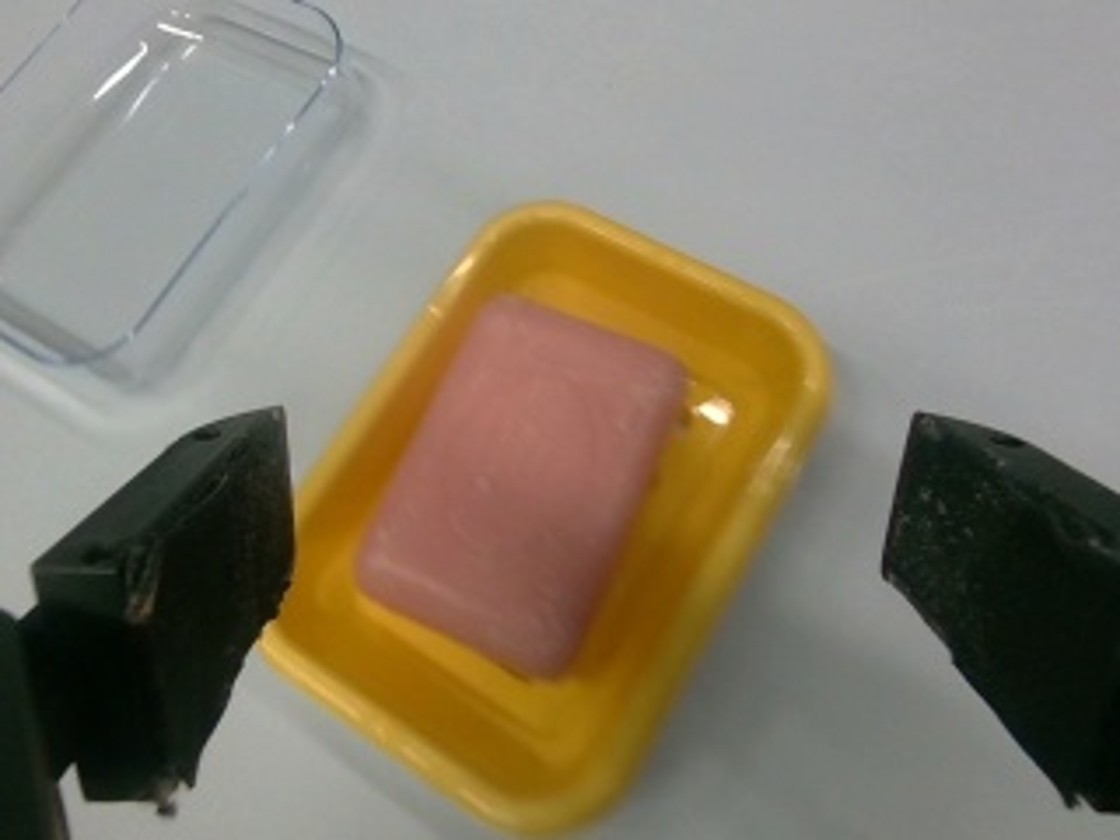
The real width of the pink soap bar is roughly 5 cm.
The estimated length of the pink soap bar is 7 cm.
Looking through the camera, the pink soap bar is about 16 cm away.
The width of the yellow soap dish is 9 cm.
